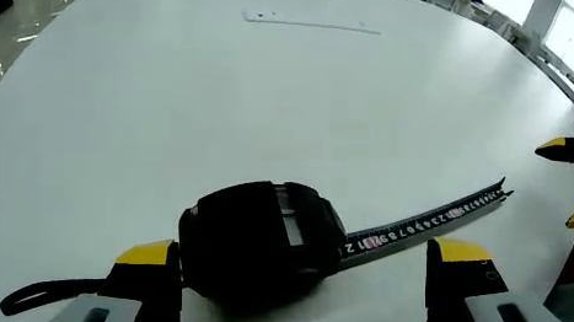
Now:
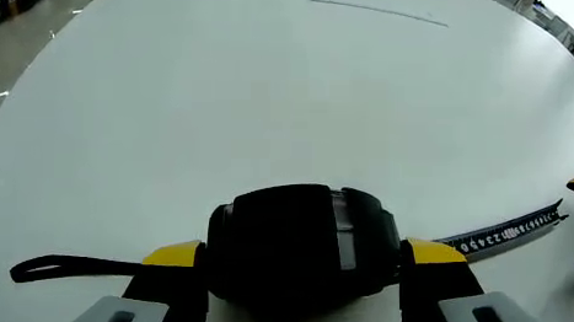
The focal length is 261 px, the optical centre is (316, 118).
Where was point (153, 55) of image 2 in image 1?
[106, 82]
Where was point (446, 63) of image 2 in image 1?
[380, 68]
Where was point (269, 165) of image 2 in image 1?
[224, 174]
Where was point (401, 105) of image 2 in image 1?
[338, 110]
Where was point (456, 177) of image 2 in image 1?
[396, 169]
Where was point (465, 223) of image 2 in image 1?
[410, 207]
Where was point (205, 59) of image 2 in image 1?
[155, 83]
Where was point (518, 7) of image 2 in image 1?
[455, 7]
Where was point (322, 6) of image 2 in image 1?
[260, 24]
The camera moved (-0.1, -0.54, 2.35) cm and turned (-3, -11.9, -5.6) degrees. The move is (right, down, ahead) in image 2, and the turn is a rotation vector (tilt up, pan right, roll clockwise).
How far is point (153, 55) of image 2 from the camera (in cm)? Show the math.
In image 1: (106, 82)
Lens distortion: too large to triangulate
Depth by eye: about 24.8 cm
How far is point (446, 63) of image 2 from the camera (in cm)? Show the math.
In image 1: (380, 68)
Lens distortion: too large to triangulate
Depth by eye: about 35.6 cm
